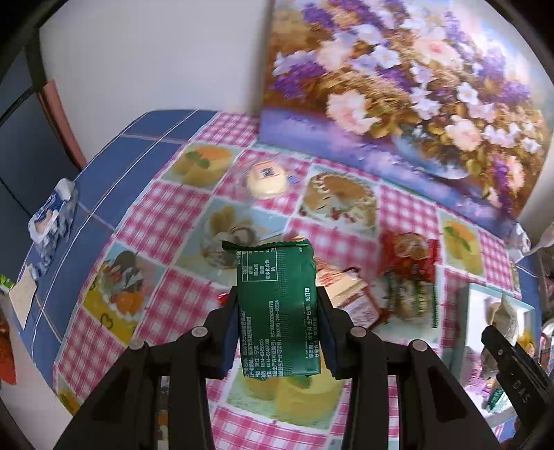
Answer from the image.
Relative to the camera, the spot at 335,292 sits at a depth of 18.0 cm.
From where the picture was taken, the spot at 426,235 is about 27.8 cm away.
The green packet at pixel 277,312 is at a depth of 10.0 cm.
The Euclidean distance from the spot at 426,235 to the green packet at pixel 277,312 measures 30.1 cm.
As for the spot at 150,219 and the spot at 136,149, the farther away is the spot at 136,149.
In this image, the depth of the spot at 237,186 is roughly 31.7 cm.
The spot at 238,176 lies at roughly 32.8 cm from the camera.
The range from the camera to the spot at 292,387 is 18.0 cm.
